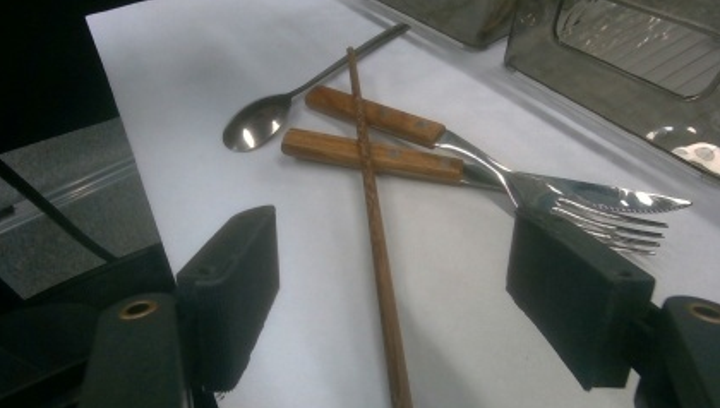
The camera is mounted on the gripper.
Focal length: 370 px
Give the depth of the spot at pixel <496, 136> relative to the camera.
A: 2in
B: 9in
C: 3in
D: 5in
B
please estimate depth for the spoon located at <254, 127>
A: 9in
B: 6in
A
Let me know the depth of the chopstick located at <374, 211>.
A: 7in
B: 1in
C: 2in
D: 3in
A
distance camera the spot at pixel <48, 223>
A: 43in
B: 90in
A
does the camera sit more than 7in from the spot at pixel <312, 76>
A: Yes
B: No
A
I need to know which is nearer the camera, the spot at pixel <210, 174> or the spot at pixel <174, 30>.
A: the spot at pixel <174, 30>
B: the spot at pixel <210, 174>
B
